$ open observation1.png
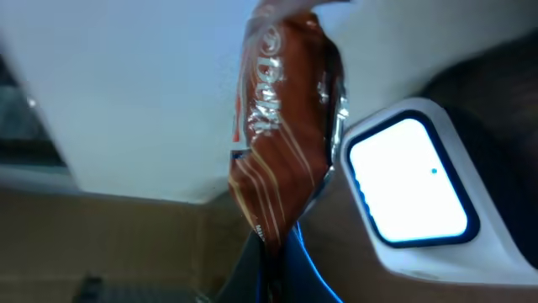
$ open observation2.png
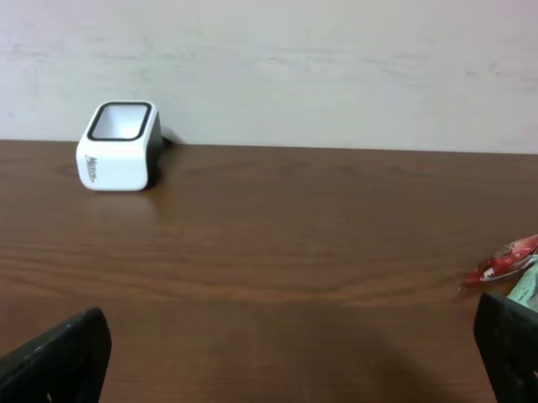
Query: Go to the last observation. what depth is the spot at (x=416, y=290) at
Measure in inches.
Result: 13.1 inches.
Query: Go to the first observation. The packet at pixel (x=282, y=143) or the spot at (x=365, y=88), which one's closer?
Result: The packet at pixel (x=282, y=143).
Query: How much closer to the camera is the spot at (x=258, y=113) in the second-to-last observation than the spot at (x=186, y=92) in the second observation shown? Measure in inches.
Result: 19.5 inches.
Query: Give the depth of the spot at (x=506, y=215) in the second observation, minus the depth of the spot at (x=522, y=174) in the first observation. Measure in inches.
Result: 9.9 inches.
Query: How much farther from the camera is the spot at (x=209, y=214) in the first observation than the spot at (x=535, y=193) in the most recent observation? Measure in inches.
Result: 13.6 inches.
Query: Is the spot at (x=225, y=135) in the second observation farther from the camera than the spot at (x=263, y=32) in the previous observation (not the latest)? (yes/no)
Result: Yes.
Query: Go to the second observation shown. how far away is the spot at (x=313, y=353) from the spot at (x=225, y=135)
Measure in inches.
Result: 16.3 inches.
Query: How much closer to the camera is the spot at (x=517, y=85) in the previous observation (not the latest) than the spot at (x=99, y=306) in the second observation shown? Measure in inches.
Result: 4.7 inches.
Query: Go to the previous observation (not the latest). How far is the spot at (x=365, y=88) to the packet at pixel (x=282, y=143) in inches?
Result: 9.0 inches.
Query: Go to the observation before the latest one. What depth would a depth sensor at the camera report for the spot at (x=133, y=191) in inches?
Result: 30.2 inches.
